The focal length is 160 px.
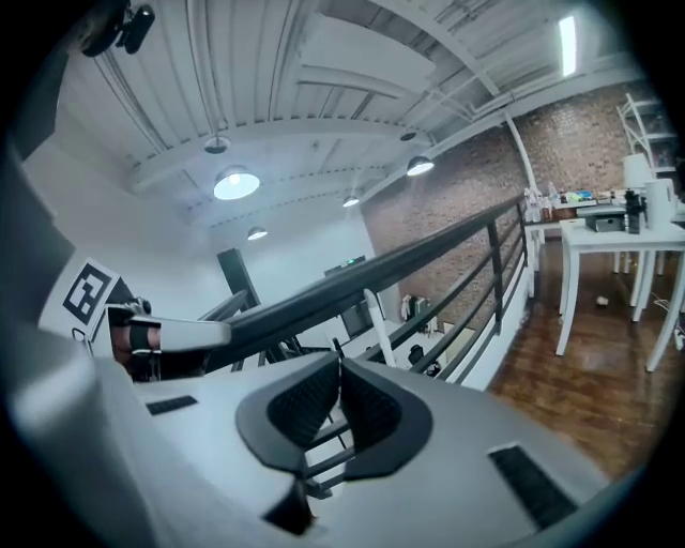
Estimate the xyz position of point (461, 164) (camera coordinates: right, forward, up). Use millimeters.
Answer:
(2808, 2823, 2485)

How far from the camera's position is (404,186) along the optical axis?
14.887 ft

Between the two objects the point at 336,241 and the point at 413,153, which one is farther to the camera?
the point at 336,241

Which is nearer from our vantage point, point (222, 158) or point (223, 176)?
point (223, 176)

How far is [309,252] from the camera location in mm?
5749

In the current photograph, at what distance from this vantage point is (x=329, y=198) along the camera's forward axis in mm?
5954

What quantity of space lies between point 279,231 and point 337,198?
2646 millimetres

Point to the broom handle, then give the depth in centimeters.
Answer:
(377, 324), 31.8 centimeters

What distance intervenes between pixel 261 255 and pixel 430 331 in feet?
21.07

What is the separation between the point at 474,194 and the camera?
2.87 m

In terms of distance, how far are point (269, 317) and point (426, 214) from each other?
5.05 meters

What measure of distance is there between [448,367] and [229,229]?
236.74 inches

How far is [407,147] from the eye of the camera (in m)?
3.67

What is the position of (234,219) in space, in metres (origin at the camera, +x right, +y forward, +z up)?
(-3.501, 4.612, 1.673)

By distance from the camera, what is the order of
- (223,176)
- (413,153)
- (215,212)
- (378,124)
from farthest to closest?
(413,153), (215,212), (378,124), (223,176)

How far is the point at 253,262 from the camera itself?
4953 millimetres

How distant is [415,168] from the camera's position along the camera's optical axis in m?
2.56

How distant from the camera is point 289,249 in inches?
214.06
